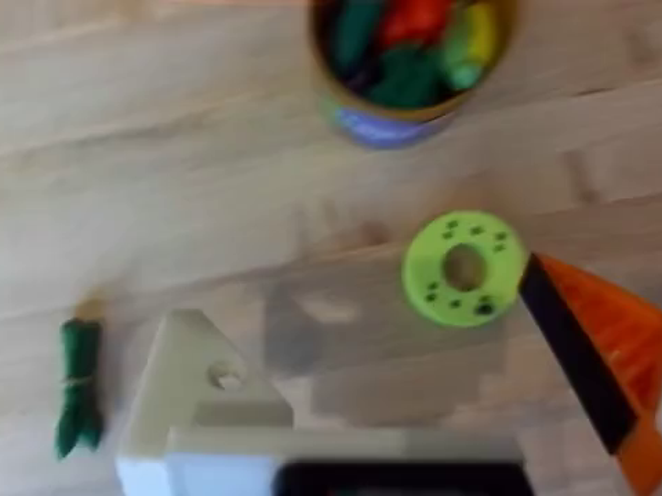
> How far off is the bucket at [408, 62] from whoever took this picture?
36.1 centimetres
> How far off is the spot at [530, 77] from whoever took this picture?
42.9 centimetres
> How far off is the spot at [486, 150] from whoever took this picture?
42.5 centimetres
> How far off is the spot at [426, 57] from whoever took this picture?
36.4 centimetres
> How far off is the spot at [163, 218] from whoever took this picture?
41.8 centimetres
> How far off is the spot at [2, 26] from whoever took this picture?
43.6 centimetres
